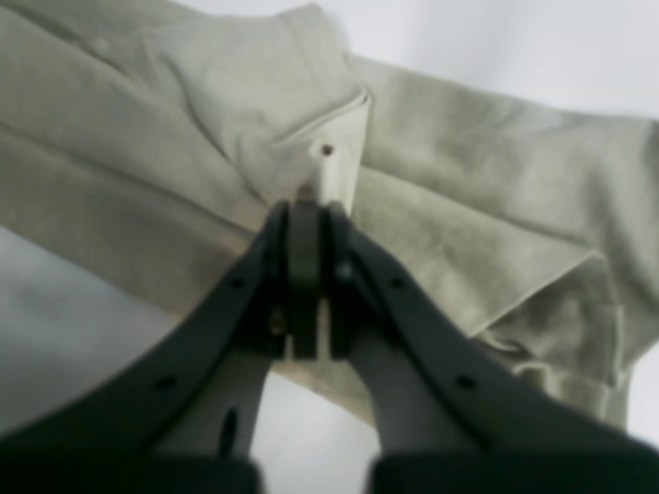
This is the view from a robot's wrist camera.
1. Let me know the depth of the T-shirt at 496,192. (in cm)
roughly 16.6 cm
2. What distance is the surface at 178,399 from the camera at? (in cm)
roughly 5.4 cm
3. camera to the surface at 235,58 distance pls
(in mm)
roughly 182 mm
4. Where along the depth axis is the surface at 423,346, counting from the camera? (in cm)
roughly 6.5 cm
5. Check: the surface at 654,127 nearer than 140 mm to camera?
nope
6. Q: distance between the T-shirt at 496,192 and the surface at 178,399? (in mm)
roughly 154 mm
